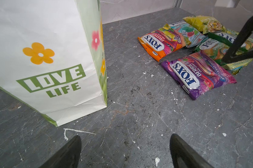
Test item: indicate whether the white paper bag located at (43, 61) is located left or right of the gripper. Left!
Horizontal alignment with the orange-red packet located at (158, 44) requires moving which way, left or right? From what I can see, right.
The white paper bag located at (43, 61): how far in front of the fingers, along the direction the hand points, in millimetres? 53 mm.
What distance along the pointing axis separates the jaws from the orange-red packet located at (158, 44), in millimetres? Estimated 310 mm.
